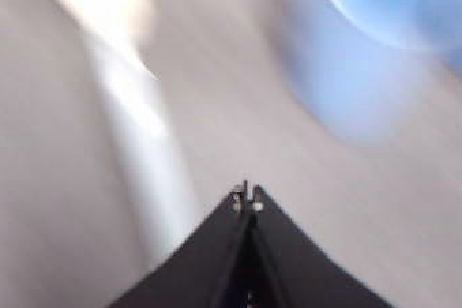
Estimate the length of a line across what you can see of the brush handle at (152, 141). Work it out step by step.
Real span ≈ 3.5 cm
Edges: (118, 152), (173, 136)
Apparent span = sqrt((173 - 118)^2 + (152 - 136)^2) = 57 px
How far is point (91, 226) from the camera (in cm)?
34.0
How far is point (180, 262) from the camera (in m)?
0.096
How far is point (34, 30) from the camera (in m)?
0.425
